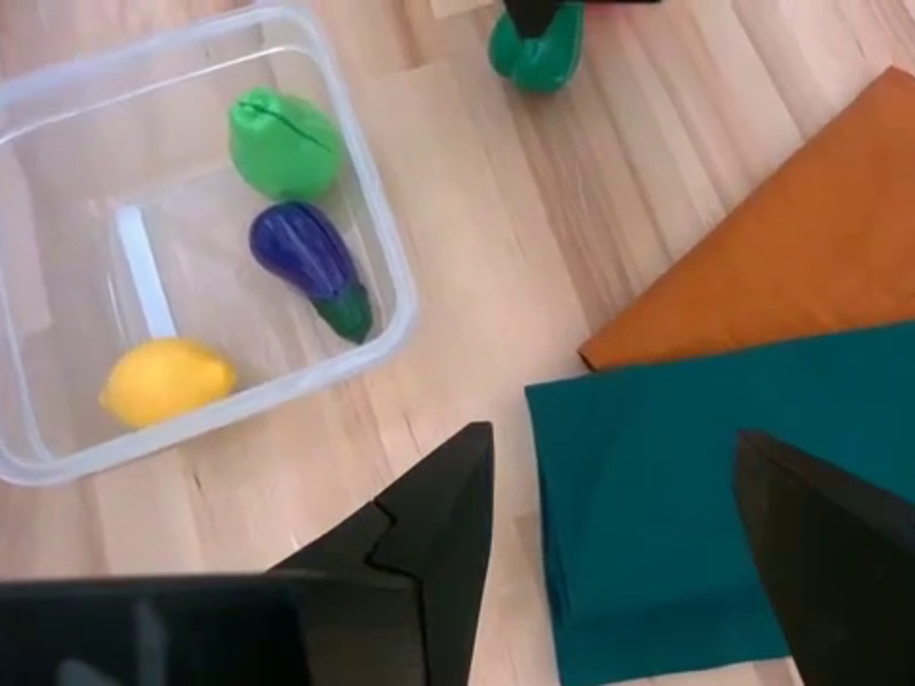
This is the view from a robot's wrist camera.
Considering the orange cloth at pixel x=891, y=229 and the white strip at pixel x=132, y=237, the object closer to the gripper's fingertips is the orange cloth.
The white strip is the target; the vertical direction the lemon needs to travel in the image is up.
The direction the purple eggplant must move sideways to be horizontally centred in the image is right.
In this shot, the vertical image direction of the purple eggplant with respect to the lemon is up.
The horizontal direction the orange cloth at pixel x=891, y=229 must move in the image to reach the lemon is left.
